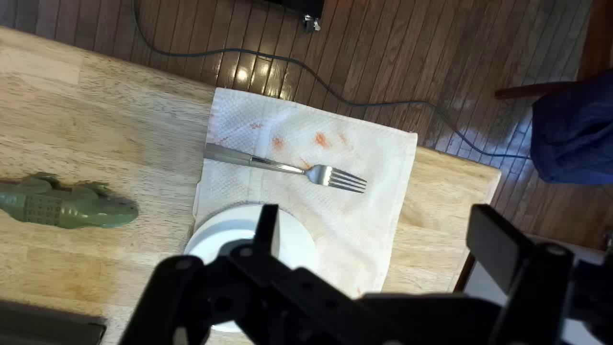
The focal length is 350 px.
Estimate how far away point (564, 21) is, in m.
1.51
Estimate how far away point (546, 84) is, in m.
1.25
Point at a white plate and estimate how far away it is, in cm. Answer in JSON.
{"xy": [231, 225], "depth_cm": 41.7}
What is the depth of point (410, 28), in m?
1.39
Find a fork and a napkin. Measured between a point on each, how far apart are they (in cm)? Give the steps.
Fork: at (324, 175), depth: about 44.5 cm
Napkin: at (275, 128), depth: about 43.2 cm
Gap in the image plane: about 8.4 cm
Depth gap = 44.5 - 43.2 = 1.3 cm
Distance = sqrt(gap in the image plane^2 + depth gap^2) = sqrt(8.4^2 + 1.3^2) = 8.5 cm
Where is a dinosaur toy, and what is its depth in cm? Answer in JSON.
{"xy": [39, 202], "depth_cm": 35.7}
